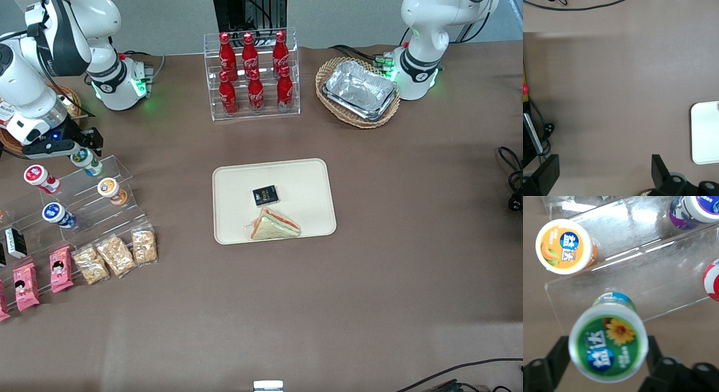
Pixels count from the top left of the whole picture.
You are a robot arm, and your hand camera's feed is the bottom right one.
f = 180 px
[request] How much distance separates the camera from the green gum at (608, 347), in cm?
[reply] 12.3 cm
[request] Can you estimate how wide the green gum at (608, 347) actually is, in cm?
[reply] 5.6 cm
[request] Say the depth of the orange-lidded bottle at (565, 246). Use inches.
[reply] 7.0 in
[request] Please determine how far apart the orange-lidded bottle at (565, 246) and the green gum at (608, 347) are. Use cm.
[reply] 10.5 cm
